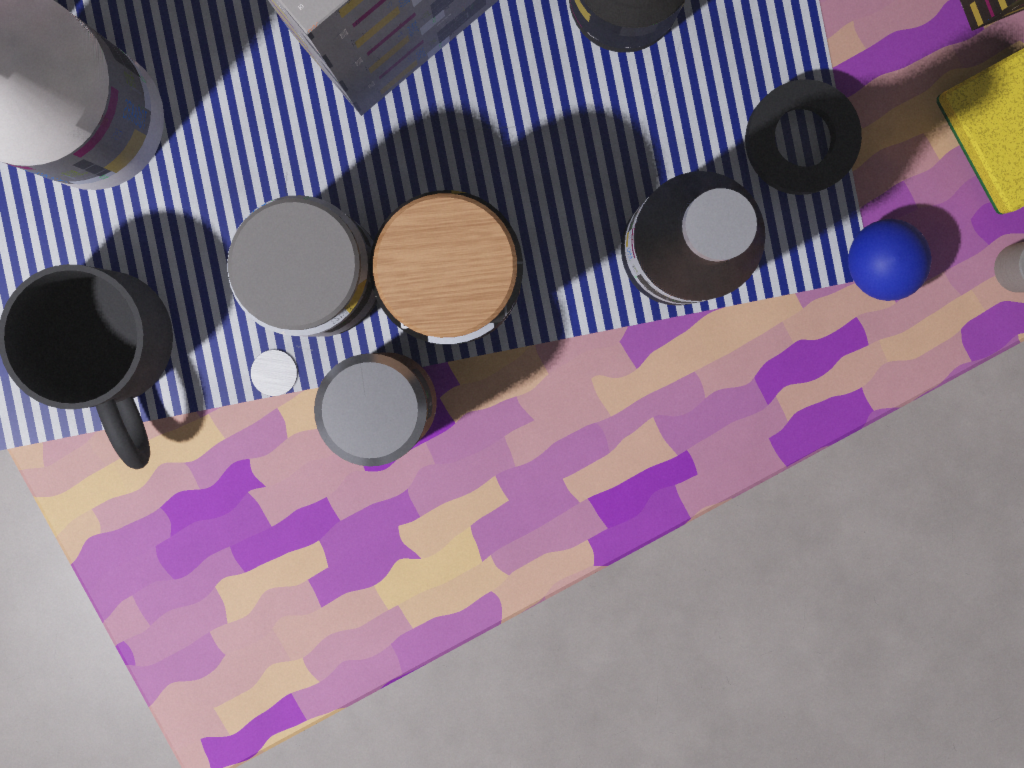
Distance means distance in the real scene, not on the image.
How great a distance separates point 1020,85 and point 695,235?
289 millimetres

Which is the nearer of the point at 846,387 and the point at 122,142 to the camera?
the point at 122,142

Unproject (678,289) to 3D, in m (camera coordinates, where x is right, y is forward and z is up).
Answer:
(0.077, 0.954, 0.044)

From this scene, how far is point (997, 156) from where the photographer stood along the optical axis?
1.070 metres

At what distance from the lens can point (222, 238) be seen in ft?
3.605

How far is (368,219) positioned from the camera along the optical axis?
3.604 ft

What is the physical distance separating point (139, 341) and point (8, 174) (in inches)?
5.97

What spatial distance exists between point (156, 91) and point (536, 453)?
27.7cm

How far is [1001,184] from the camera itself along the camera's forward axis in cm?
107.0

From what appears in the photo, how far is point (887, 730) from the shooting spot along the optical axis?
1856mm

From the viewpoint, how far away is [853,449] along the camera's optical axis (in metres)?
1.851

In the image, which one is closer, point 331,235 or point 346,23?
point 346,23

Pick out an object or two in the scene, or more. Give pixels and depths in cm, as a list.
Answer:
- bottle (693, 239): 86.8 cm
- coin (273, 372): 109.8 cm

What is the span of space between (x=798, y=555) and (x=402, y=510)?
81.9 cm

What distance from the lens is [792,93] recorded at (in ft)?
3.537

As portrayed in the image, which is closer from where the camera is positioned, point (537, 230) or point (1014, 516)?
point (537, 230)

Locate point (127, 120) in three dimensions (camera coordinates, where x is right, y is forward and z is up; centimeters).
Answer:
(-18.6, 100.2, 12.8)

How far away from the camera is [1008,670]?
1.855 metres
